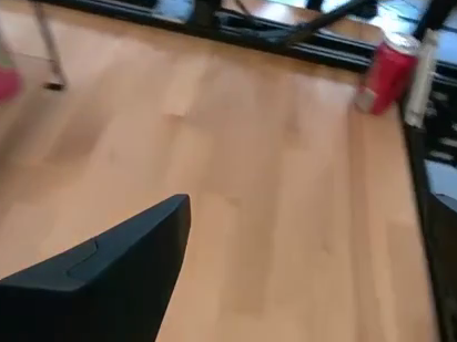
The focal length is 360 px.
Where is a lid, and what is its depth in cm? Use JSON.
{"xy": [402, 41], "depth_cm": 50.6}
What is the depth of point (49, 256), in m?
0.35
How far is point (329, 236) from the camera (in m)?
0.43
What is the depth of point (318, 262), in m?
0.41
